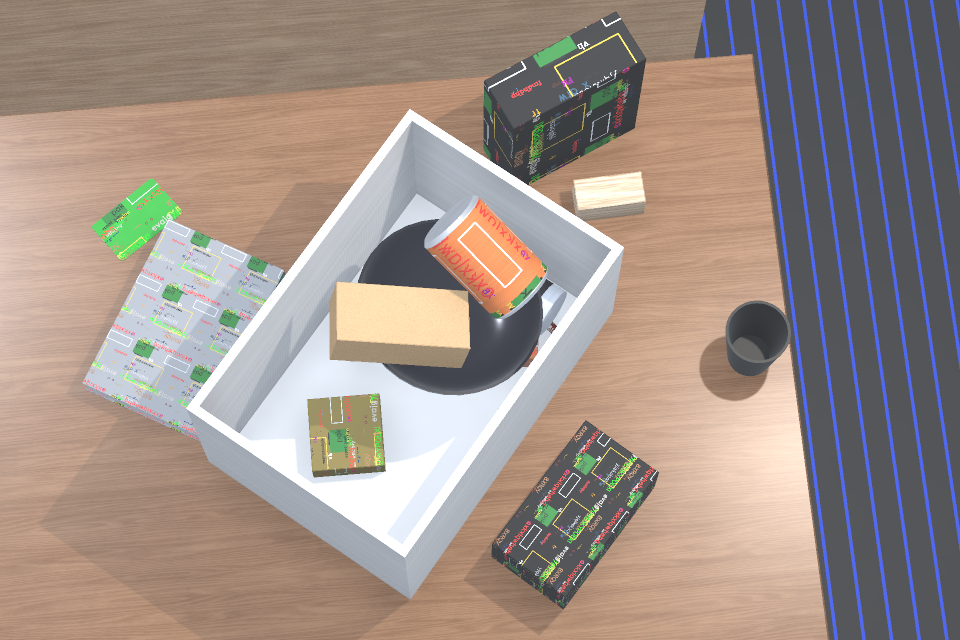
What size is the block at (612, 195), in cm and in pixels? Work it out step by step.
Physical size ≈ 7.5 cm
Edges: (574, 200), (643, 192)
Apparent size = √((643 - 574)² + (200 - 192)²) = 69 px
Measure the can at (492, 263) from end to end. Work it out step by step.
Physical size ≈ 12.0 cm
Edges: (444, 215), (528, 299)
Apparent size = √((528 - 444)² + (299 - 215)²) = 119 px
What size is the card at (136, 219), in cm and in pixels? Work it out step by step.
Physical size ≈ 8.4 cm
Edges: (107, 243), (167, 195)
Apparent size = √((167 - 107)² + (243 - 195)²) = 77 px
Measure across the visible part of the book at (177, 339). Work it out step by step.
Physical size ≈ 20.6 cm
Edges: (139, 413), (227, 245)
Apparent size = √((227 - 139)² + (413 - 245)²) = 190 px
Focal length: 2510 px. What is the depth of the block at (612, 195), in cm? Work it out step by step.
Distance = focal length · physical size / apparent size = 2510 · 7.5 / 69 = 272.8 cm
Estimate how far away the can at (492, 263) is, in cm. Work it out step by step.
Distance = focal length · physical size / apparent size = 2510 · 12.0 / 119 = 253.1 cm
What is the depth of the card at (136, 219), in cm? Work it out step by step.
Distance = focal length · physical size / apparent size = 2510 · 8.4 / 77 = 273.8 cm
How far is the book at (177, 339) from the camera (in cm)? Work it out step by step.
Distance = focal length · physical size / apparent size = 2510 · 20.6 / 190 = 272.1 cm
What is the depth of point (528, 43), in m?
3.316
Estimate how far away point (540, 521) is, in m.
2.565
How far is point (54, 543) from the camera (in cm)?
262.7
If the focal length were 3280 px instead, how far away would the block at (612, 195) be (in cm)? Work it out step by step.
Distance = focal length · physical size / apparent size = 3280 · 7.5 / 69 = 356.5 cm
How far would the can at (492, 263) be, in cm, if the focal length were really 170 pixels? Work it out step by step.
Distance = focal length · physical size / apparent size = 170 · 12.0 / 119 = 17.1 cm
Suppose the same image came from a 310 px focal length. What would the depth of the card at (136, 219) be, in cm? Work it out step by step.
Distance = focal length · physical size / apparent size = 310 · 8.4 / 77 = 33.8 cm
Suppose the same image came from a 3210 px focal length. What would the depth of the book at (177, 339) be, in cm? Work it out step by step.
Distance = focal length · physical size / apparent size = 3210 · 20.6 / 190 = 348.0 cm
